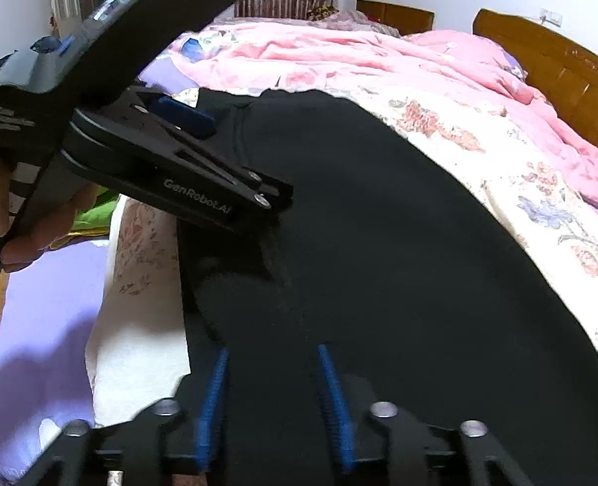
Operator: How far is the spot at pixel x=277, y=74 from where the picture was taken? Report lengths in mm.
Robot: ~516 mm
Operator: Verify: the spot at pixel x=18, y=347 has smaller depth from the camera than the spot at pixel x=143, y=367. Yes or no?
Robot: No
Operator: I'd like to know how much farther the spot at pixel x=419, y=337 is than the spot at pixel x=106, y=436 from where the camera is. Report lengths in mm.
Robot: ~70 mm
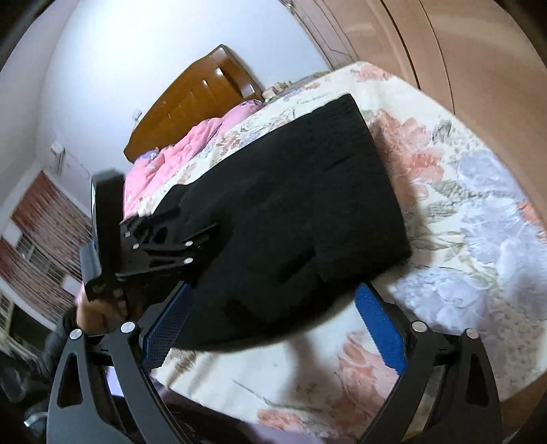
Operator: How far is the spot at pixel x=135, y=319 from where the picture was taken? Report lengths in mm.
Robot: ~200 mm
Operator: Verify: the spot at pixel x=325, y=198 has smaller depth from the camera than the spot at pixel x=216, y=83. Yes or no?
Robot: Yes
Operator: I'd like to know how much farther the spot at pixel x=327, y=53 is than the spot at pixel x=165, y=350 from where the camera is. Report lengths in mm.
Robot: ~702 mm
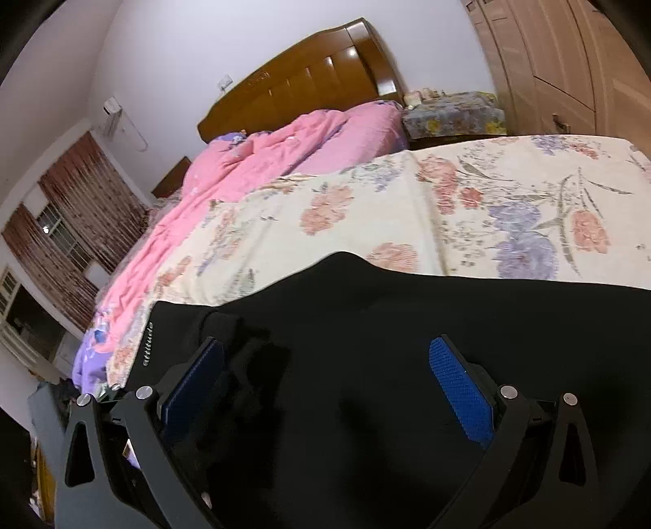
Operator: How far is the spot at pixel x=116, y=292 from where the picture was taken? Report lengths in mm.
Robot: ~840 mm
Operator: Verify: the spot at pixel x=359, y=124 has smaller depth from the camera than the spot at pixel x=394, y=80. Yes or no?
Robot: Yes
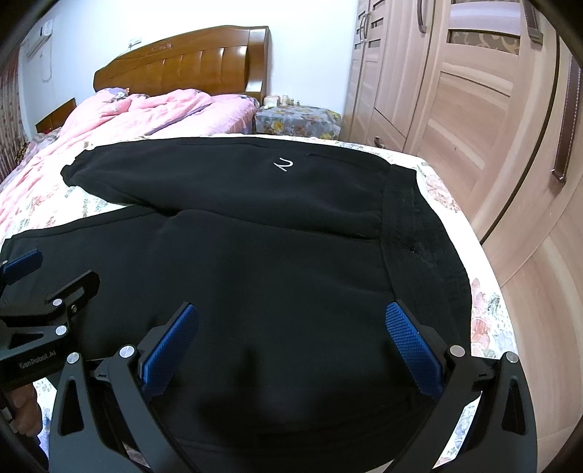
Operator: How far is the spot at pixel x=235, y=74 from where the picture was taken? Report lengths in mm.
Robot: ~1214 mm
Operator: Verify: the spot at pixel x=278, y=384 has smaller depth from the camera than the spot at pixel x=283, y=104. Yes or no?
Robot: Yes
